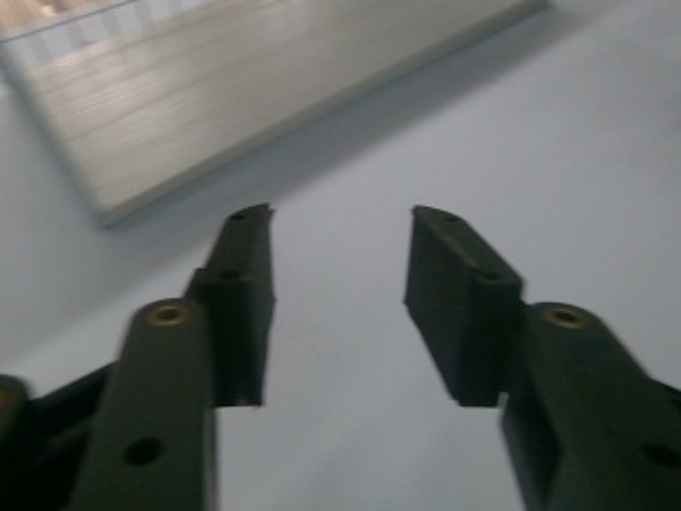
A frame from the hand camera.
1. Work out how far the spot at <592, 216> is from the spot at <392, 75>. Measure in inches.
~6.0 inches
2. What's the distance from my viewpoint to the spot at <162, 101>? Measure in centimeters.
~28.0 centimeters
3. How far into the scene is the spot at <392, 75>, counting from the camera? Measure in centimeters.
~31.5 centimeters
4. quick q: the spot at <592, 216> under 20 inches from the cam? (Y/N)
Y
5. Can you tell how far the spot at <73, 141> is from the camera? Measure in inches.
~10.1 inches
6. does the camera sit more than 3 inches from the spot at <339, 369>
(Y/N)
Y
